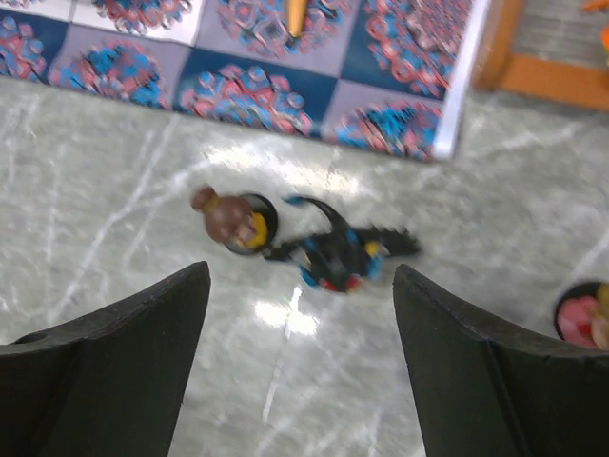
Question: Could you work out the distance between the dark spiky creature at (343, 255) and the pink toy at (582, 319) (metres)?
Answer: 0.148

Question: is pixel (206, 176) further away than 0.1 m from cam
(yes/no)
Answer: Yes.

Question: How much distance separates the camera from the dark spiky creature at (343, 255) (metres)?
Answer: 0.208

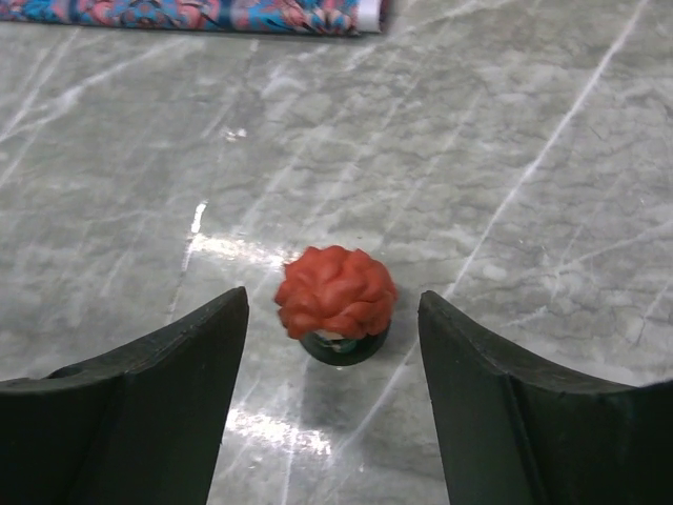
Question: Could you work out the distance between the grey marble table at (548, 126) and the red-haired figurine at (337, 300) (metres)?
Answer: 0.141

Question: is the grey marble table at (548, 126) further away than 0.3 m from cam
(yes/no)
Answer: No.

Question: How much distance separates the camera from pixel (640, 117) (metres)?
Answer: 0.193

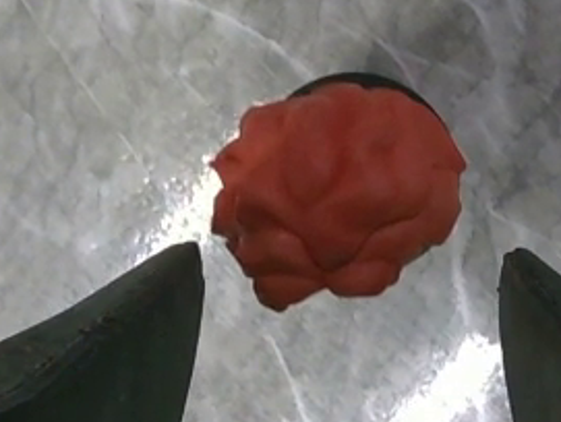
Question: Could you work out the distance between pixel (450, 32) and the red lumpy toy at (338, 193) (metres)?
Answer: 0.061

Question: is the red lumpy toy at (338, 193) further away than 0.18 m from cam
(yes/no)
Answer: No.

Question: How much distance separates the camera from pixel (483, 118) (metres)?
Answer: 0.174

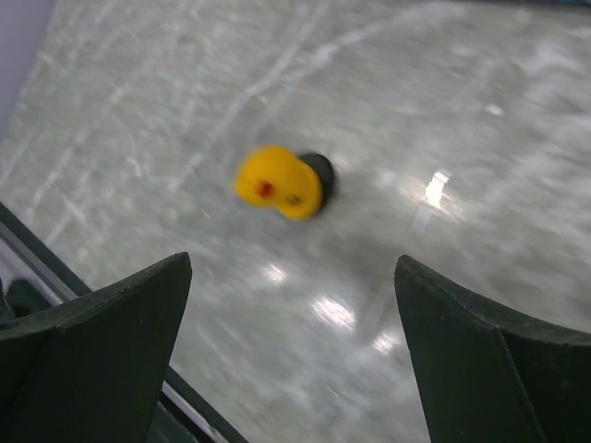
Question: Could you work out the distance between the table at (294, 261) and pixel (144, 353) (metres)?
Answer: 0.143

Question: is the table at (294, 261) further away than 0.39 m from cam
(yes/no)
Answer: No.

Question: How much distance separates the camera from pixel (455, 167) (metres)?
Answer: 0.208

